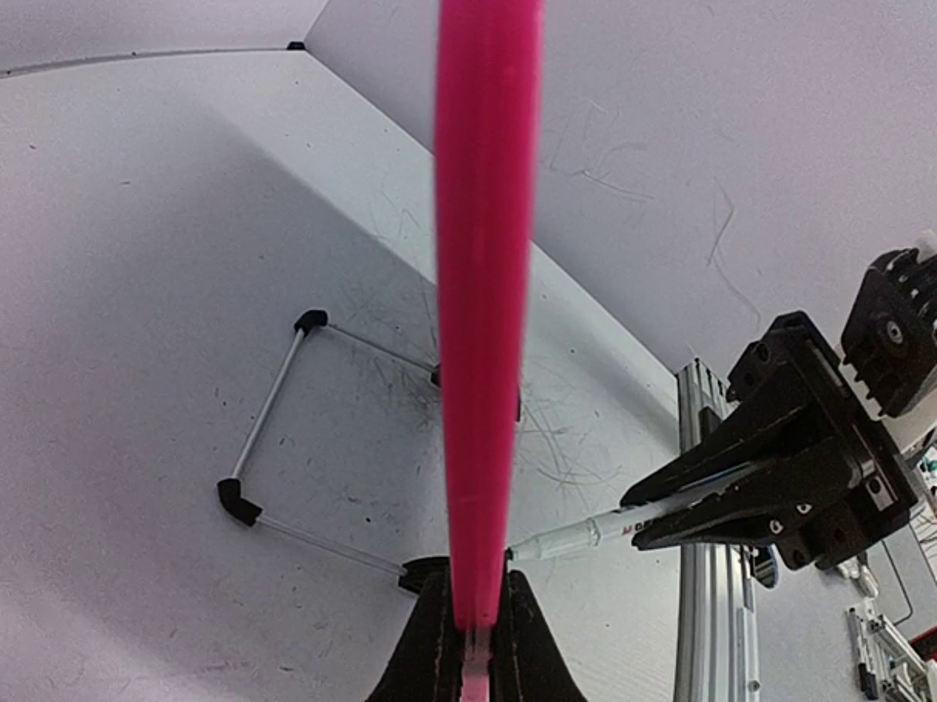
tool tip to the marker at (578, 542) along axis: 47 mm
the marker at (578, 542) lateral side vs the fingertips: right
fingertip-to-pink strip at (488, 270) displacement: right by 0 mm, up by 75 mm and back by 28 mm
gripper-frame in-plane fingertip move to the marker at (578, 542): right by 30 mm and down by 41 mm
